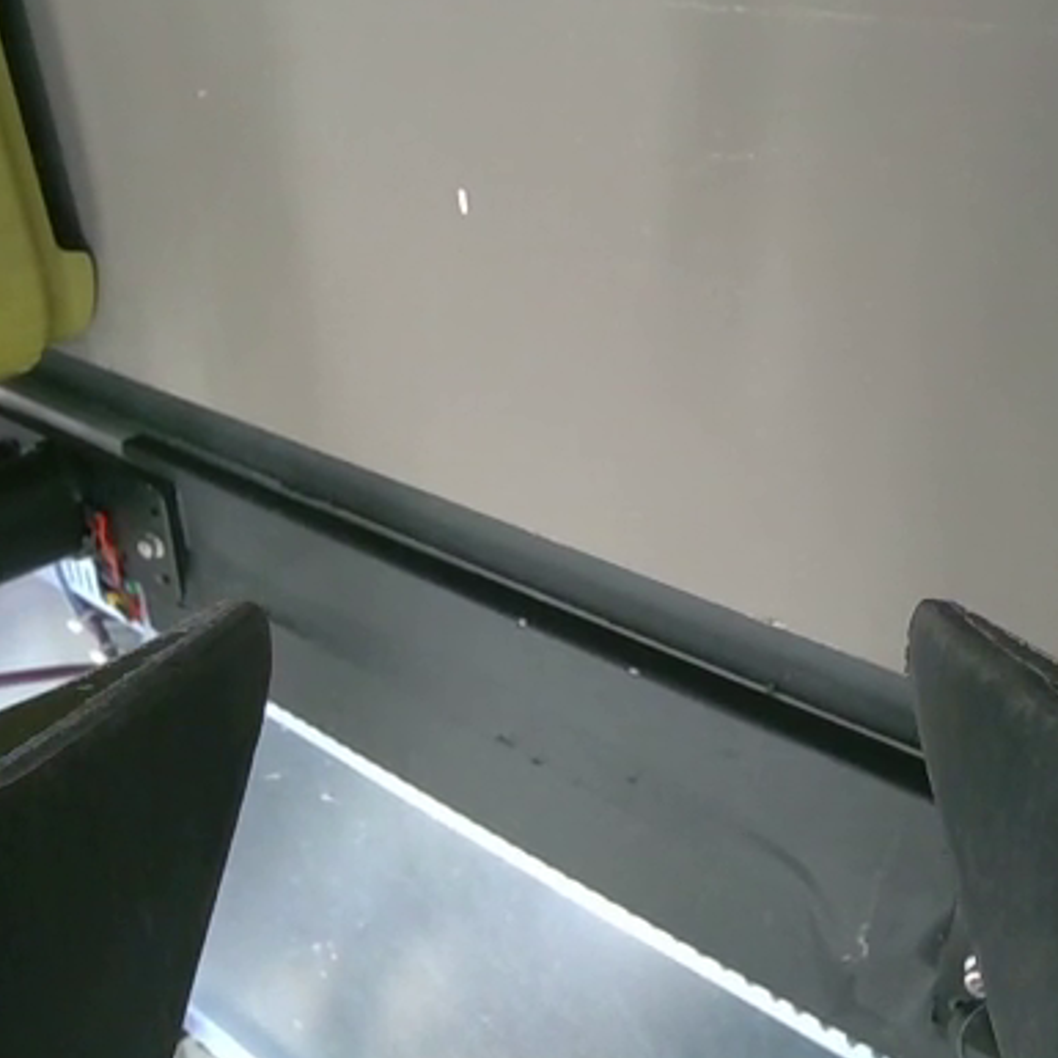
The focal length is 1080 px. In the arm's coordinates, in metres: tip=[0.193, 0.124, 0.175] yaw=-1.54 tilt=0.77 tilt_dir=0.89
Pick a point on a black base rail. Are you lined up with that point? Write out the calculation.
Black base rail: at (556, 627)
Spot straight below the gripper: (980, 349)
Error right in the image ≈ -0.146 m
Error up in the image ≈ -0.140 m
Image right, in the arm's axes = (cos(yaw), sin(yaw)) = (cos(-1.54), sin(-1.54)) = (0.031, -1.000)
Image up, in the arm's axes = (-sin(yaw), cos(yaw)) = (1.000, 0.031)
Move = error right * image right + error up * image up = -0.146 * (0.031, -1.000) + (-0.140) * (1.000, 0.031) = (-0.145, 0.142) m
Target = tip + move = (0.193, 0.124) + (-0.145, 0.142) = (0.048, 0.266) m
Length of the move = sqrt((-0.145)^2 + 0.142^2) = 0.203 m
Lined up (within 0.02 m)? 0.203 >= 0.02, so no
